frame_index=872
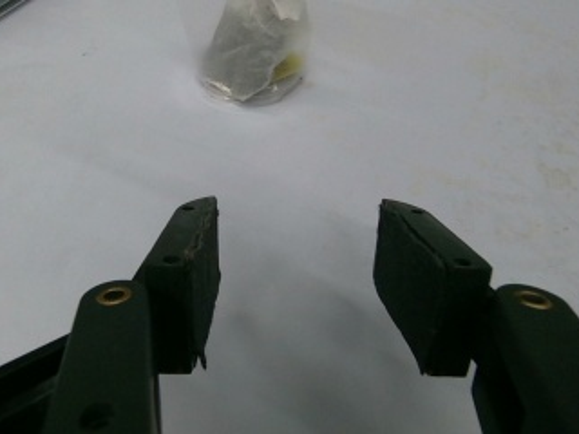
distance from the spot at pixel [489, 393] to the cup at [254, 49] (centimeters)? 13.9 cm
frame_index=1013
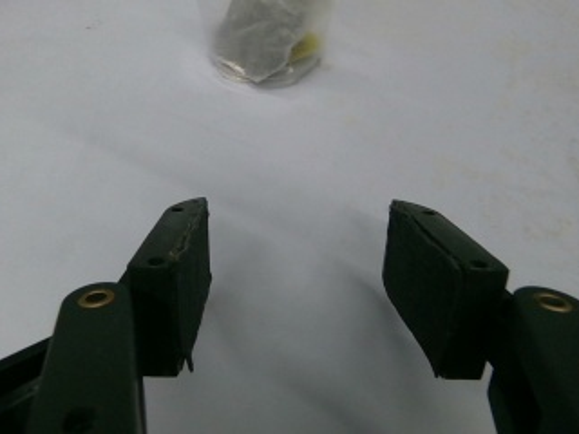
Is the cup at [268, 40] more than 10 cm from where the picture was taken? Yes
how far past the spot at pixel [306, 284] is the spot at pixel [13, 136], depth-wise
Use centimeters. 2.3 cm
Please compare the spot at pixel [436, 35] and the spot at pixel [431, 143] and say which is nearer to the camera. The spot at pixel [431, 143]
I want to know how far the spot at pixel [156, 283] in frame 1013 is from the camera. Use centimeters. 6.6 cm
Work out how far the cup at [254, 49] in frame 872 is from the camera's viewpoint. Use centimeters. 15.5 cm
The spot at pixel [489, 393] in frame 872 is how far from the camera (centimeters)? 6.6 cm
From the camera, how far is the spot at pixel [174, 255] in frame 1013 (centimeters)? 7.0 cm
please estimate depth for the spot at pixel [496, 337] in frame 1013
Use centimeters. 7.0 cm
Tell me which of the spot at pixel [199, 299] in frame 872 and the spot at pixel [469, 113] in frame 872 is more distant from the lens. The spot at pixel [469, 113] in frame 872
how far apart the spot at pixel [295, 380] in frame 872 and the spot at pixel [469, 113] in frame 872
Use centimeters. 13.0 cm
